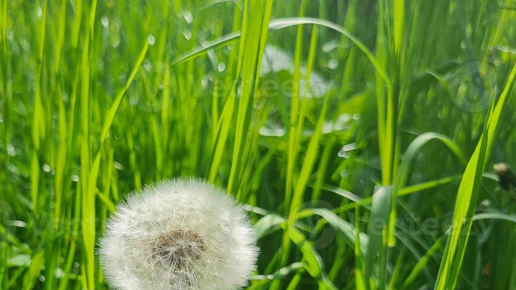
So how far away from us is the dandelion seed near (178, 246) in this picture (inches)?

10.2

